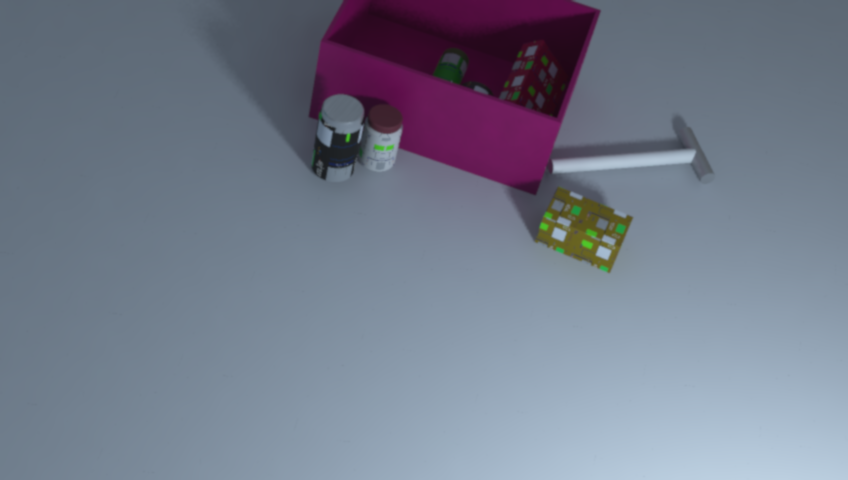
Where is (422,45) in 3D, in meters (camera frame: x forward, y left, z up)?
(2.693, 0.003, 0.344)

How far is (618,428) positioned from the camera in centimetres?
222.3

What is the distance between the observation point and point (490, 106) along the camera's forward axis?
2.396 metres

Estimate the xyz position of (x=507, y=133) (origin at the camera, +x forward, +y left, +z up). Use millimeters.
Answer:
(2425, -133, 170)

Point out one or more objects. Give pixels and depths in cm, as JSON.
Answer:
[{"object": "jar", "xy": [337, 138], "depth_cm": 236.2}]

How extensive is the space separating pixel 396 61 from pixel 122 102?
48.4 cm

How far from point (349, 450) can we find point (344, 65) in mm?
650

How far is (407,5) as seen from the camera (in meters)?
2.683

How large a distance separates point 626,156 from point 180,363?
85.6 cm

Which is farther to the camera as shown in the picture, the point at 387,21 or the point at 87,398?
the point at 387,21

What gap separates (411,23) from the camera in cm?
270.9

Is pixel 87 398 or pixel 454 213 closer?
pixel 87 398

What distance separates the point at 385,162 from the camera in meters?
2.457

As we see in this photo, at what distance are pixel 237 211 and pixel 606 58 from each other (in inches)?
31.02

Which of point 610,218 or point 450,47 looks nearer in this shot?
point 610,218

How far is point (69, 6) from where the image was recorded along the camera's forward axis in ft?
8.550

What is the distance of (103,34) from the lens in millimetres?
2575

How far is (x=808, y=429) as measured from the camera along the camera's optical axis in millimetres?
2282
